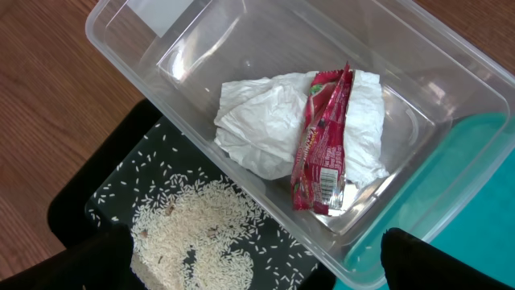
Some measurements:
The left/right gap between the gripper fingers and the small red printed wrapper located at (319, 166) measures 5.6 centimeters to the right.
The gripper's remaining advance to be level with the small red printed wrapper is 13.7 centimeters.
